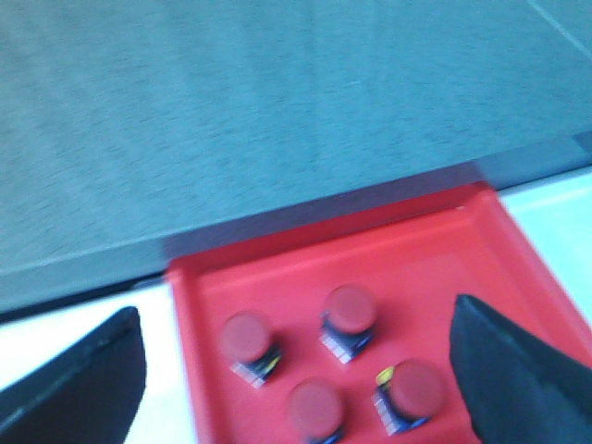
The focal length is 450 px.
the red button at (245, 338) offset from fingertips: left: 3.9 cm, down: 13.1 cm, forward: 18.0 cm
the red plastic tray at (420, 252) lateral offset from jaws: right: 12.0 cm
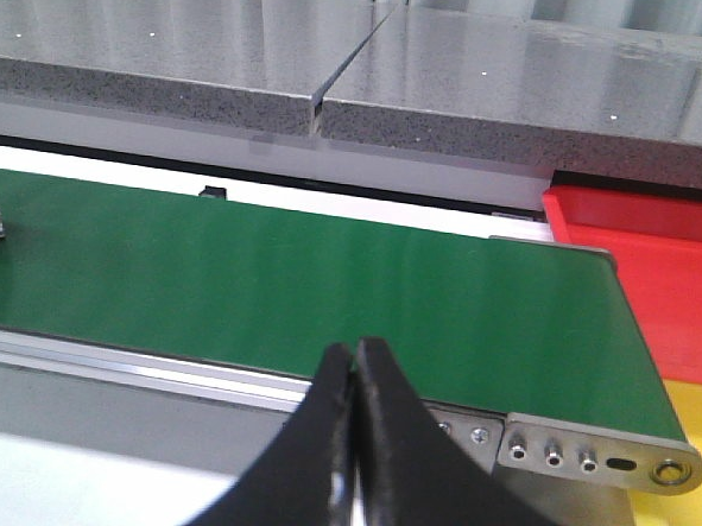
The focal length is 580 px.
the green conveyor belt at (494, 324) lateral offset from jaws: right: 6.9 cm
